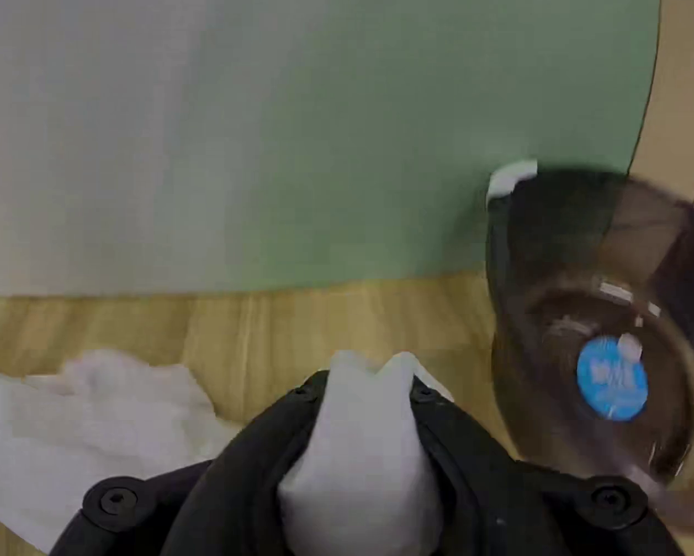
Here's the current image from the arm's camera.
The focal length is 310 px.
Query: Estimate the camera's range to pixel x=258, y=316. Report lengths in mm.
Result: 386 mm
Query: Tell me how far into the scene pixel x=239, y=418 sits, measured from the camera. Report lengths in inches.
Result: 11.6 in
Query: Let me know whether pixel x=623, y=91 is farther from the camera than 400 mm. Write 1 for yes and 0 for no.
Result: 0
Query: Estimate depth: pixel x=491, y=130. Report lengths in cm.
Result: 24.0 cm
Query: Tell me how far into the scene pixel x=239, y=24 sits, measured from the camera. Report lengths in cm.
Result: 17.2 cm
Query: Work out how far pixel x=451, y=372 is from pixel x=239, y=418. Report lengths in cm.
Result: 22.7 cm
